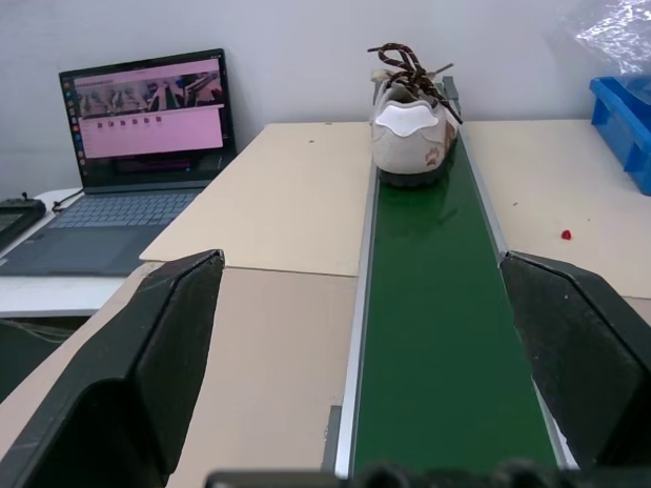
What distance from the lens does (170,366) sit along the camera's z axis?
71 millimetres

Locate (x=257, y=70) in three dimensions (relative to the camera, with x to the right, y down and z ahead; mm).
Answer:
(-116, -293, 699)

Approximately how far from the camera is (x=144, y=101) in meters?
0.737

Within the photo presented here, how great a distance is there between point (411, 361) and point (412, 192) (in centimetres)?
18.4

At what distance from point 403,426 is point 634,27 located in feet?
1.915

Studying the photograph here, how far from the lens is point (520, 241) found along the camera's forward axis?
387mm

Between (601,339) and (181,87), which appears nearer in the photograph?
(601,339)

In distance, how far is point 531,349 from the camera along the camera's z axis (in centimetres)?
8.7

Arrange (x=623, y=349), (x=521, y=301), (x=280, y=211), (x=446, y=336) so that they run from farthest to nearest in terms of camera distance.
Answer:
(x=280, y=211) > (x=446, y=336) > (x=521, y=301) > (x=623, y=349)

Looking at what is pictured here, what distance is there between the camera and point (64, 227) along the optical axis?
687mm

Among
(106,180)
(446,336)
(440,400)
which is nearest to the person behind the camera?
(440,400)

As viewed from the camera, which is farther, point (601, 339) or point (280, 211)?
point (280, 211)

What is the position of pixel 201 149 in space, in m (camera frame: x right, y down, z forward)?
(-0.218, -0.166, 0.728)

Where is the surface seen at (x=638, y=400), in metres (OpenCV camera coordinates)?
(0.046, 0.023, 0.060)

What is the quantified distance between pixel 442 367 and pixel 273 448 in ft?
0.370

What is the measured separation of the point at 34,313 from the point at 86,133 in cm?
39.3

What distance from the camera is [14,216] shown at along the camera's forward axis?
73.5cm

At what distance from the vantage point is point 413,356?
21.2 cm

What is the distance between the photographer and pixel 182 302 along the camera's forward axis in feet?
0.252

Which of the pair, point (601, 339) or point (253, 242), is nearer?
point (601, 339)

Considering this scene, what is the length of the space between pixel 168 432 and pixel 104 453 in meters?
0.011

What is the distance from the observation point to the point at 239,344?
12.27 inches

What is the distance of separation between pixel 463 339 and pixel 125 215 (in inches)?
24.87
